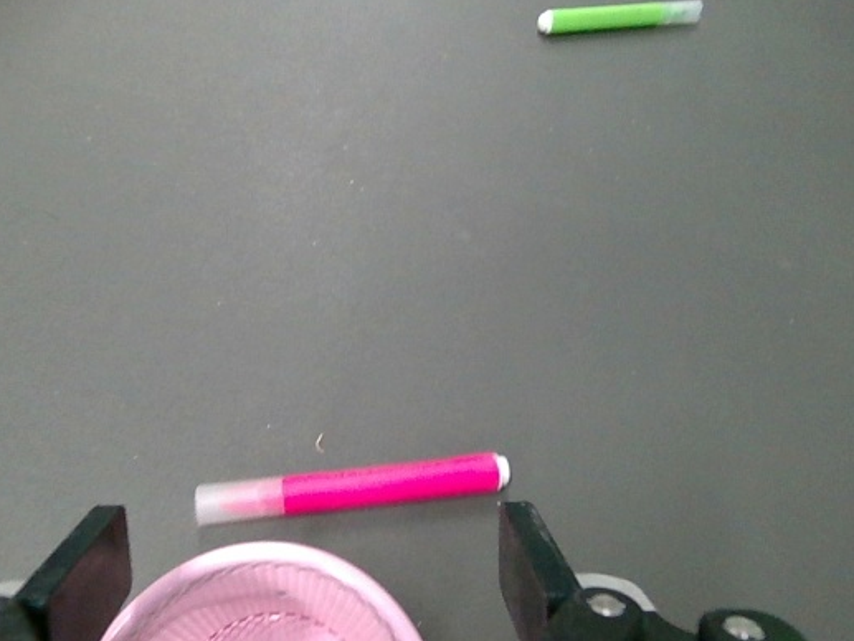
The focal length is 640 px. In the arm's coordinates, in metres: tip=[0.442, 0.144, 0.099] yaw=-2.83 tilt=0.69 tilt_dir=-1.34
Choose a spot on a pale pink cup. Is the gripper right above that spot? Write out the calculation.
Pale pink cup: at (261, 628)
Where the gripper would land: (316, 552)
Offset right in the picture ≈ -0.020 m
Offset up in the picture ≈ -0.008 m
Picture right, in the arm's axes = (cos(yaw), sin(yaw)) = (cos(-2.83), sin(-2.83)) = (-0.952, -0.307)
Picture up, in the arm's axes = (-sin(yaw), cos(yaw)) = (0.307, -0.952)
Move = offset right × picture right + offset up × picture up = -0.020 × (-0.952, -0.307) + (-0.008) × (0.307, -0.952) = (0.017, 0.014) m
New position = tip + move = (0.442, 0.144) + (0.017, 0.014) = (0.459, 0.158) m
Distance to move = √(0.017² + 0.014²) = 0.022 m
Lined up (within 0.02 m)? 0.022 ≥ 0.02, so no
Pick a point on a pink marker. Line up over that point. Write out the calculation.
Pink marker: at (352, 488)
Where the gripper would land: (316, 552)
Offset right in the picture ≈ 0.014 m
Offset up in the picture ≈ 0.046 m
Picture right, in the arm's axes = (cos(yaw), sin(yaw)) = (cos(-2.83), sin(-2.83)) = (-0.952, -0.307)
Picture up, in the arm's axes = (-sin(yaw), cos(yaw)) = (0.307, -0.952)
Move = offset right × picture right + offset up × picture up = 0.014 × (-0.952, -0.307) + 0.046 × (0.307, -0.952) = (0.001, -0.048) m
New position = tip + move = (0.442, 0.144) + (0.001, -0.048) = (0.443, 0.096) m
Distance to move = √(0.001² + (-0.048)²) = 0.048 m
Lined up already (within 0.02 m)? 0.048 ≥ 0.02, so no
